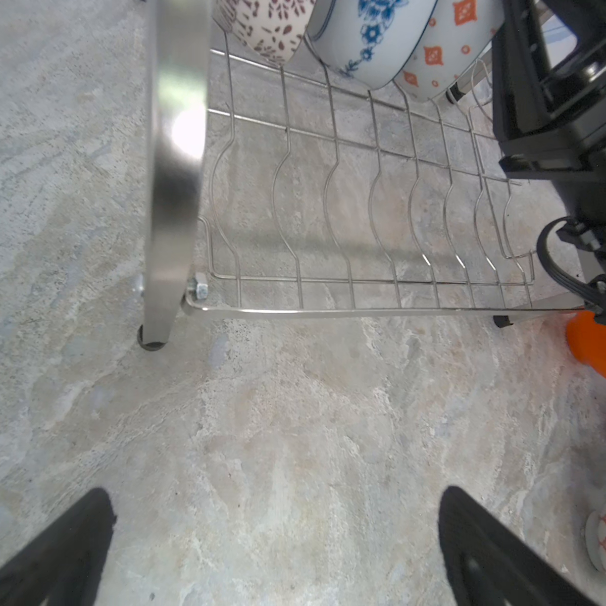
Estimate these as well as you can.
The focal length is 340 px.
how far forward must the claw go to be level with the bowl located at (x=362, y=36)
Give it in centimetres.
15.3 cm
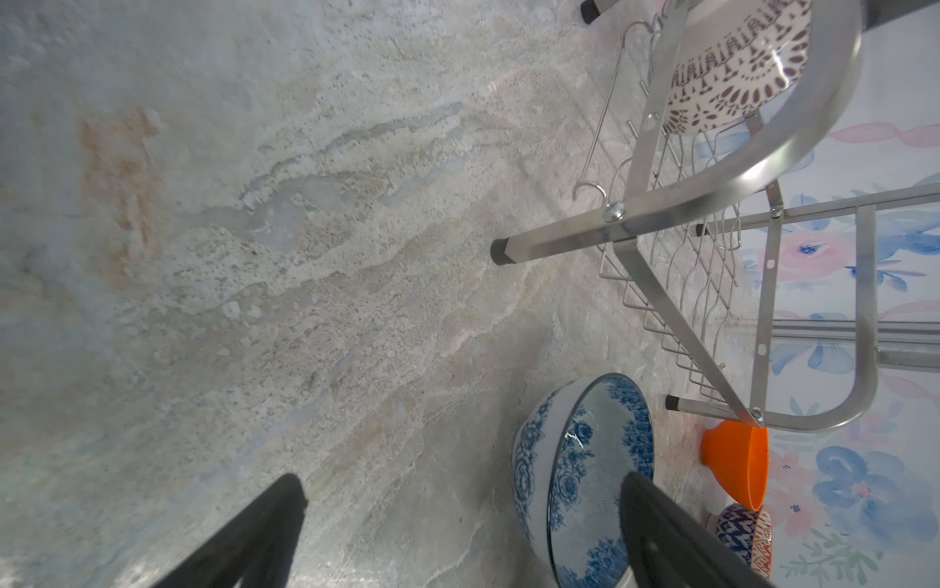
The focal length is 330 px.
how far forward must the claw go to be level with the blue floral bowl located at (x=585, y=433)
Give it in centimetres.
10.5 cm
